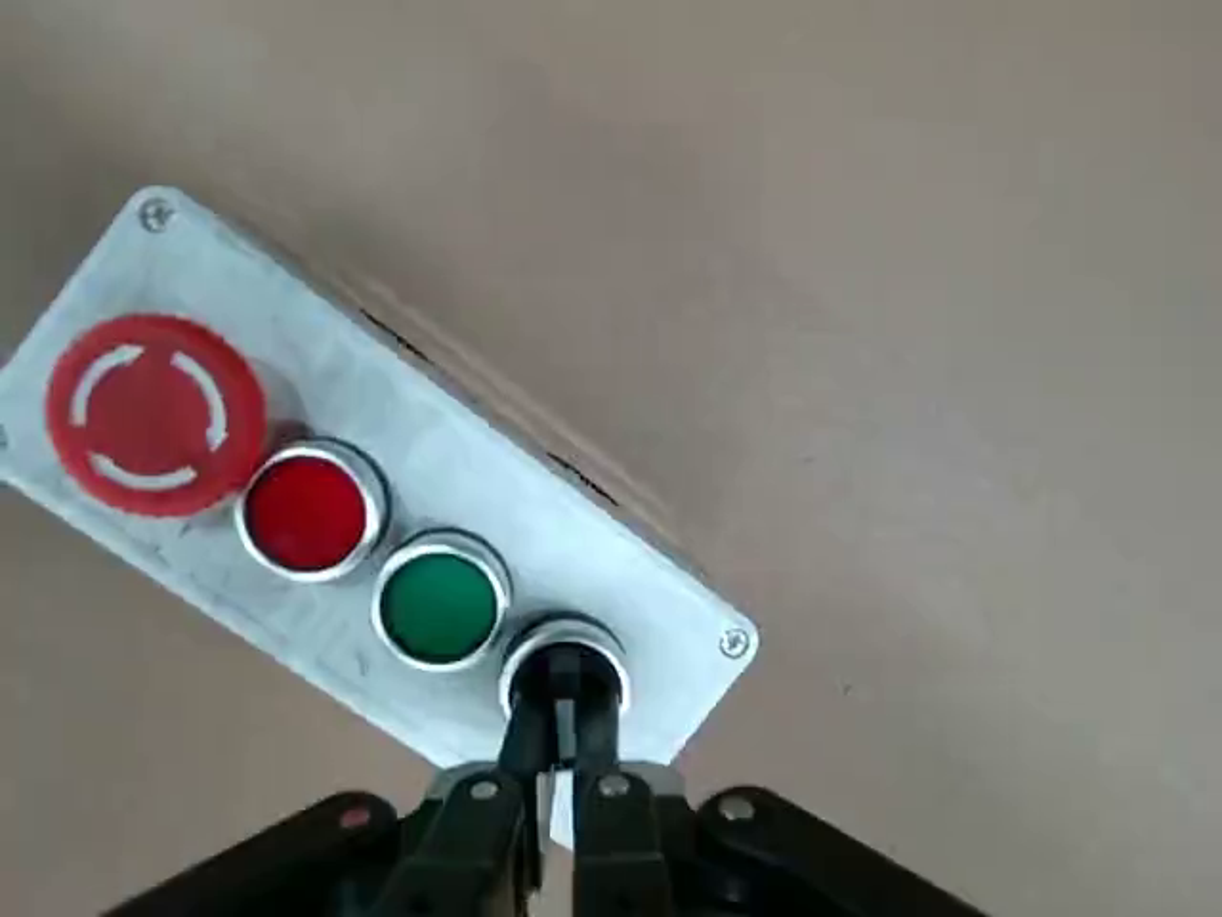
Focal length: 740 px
Side to side, the width of the big red button @ (x=155, y=405) is about four centimetres.
In this image, the depth of the big red button @ (x=155, y=405) is roughly fourteen centimetres.
